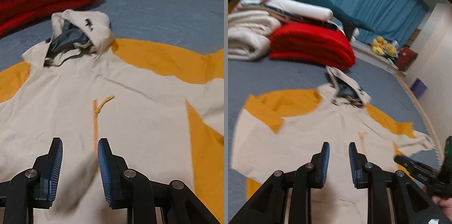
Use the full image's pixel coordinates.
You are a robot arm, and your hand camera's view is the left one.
The camera sees the surface at x=16, y=99 at a depth of 34.6cm.
The distance between the lens and the orange zip at x=95, y=121 is 30.3cm.
The z-distance from the camera to the surface at x=78, y=144 is 28.0cm.
By my estimate, the grey bed at x=170, y=7 is 51.2cm from the camera.
